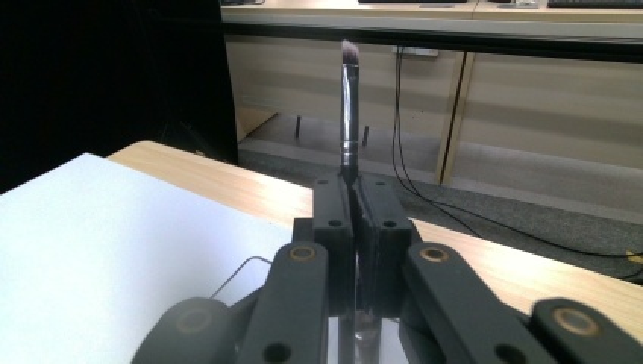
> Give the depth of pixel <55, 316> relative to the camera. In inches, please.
~11.9 inches
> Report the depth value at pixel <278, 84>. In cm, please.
~155.7 centimeters
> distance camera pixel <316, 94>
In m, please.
~1.504 meters
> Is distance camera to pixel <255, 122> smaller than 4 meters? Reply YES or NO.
YES
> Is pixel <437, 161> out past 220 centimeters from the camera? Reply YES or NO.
NO
